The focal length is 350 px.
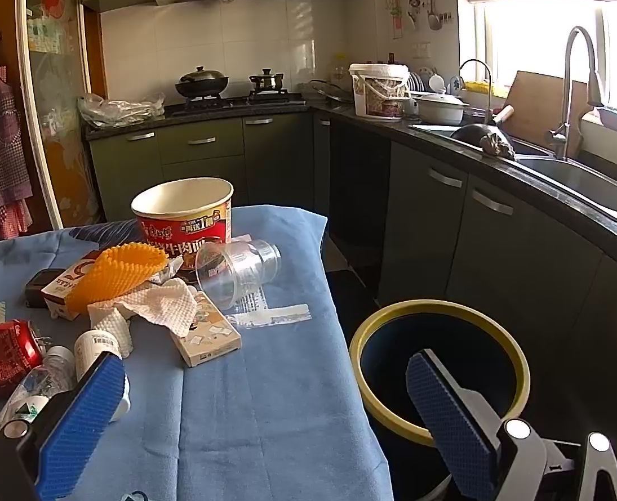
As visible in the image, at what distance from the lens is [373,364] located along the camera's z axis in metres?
0.459

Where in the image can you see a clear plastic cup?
(239, 272)

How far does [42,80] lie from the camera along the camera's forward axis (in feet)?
3.395

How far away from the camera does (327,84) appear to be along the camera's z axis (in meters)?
2.056

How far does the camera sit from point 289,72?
2.162m

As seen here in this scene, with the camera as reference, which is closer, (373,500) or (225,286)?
(373,500)

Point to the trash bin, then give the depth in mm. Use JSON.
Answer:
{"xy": [439, 312], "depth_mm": 461}

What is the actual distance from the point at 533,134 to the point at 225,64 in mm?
1877

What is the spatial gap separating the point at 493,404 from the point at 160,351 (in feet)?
1.346

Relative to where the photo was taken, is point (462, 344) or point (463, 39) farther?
point (463, 39)

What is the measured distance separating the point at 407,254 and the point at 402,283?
0.389 feet

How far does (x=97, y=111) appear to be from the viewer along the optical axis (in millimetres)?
1485

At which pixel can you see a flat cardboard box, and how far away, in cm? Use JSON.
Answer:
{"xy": [208, 337], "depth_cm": 31.8}

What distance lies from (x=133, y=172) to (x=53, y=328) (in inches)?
63.29

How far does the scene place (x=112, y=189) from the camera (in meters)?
1.713

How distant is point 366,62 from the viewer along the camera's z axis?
6.479 feet

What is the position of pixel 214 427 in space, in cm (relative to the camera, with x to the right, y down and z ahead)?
(-7.2, 14.2, 24.5)

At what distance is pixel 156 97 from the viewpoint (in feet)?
5.989

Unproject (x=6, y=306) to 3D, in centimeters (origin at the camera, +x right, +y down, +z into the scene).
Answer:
(-43.4, 8.0, 35.7)

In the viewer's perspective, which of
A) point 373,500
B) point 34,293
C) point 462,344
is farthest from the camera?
point 462,344
